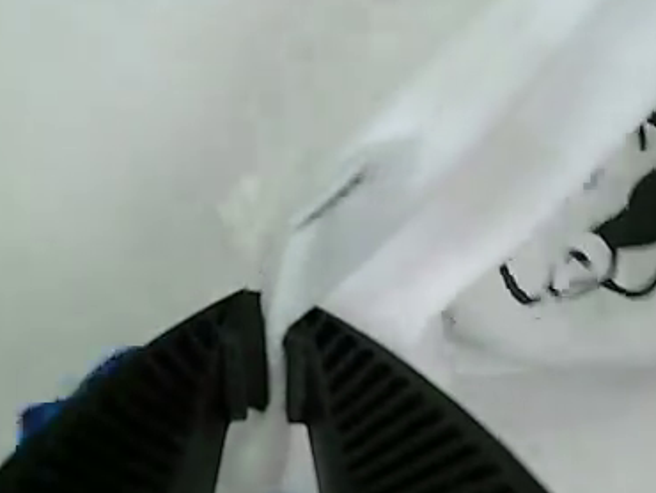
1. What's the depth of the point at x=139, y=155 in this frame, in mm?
approximately 330 mm
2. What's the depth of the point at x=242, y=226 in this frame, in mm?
approximately 318 mm
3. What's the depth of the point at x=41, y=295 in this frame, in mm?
approximately 347 mm
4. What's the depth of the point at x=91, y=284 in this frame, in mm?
approximately 340 mm
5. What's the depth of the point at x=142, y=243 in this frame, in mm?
approximately 331 mm
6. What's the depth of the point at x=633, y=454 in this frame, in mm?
approximately 282 mm
